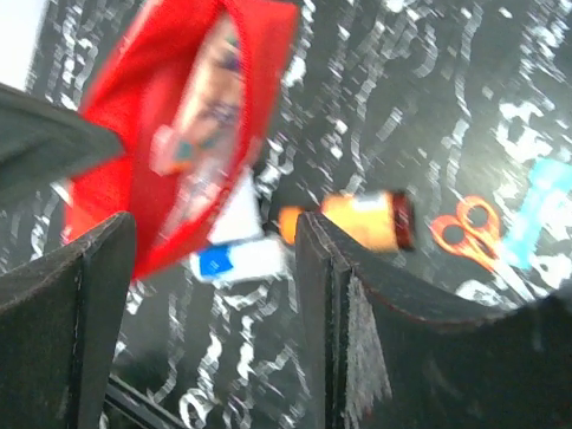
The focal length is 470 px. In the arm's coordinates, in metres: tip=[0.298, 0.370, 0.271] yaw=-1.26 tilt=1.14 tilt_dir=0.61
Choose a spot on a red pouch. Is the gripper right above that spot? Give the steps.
Red pouch: at (135, 97)
Going straight down, the gripper lands at: (380, 234)
Offset right in the picture: about -0.074 m
Offset up in the picture: about 0.065 m
Picture right, in the arm's axes = (cos(yaw), sin(yaw)) = (cos(-1.26), sin(-1.26)) = (0.306, -0.952)
Picture up, in the arm's axes = (-sin(yaw), cos(yaw)) = (0.952, 0.306)
Move = offset right * picture right + offset up * picture up = -0.074 * (0.306, -0.952) + 0.065 * (0.952, 0.306) = (0.039, 0.090) m
Goal = tip + move = (0.298, 0.370) + (0.039, 0.090) = (0.337, 0.460) m
Length of the move = sqrt(0.039^2 + 0.090^2) = 0.098 m
Lined up (within 0.02 m)? 0.098 >= 0.02, so no
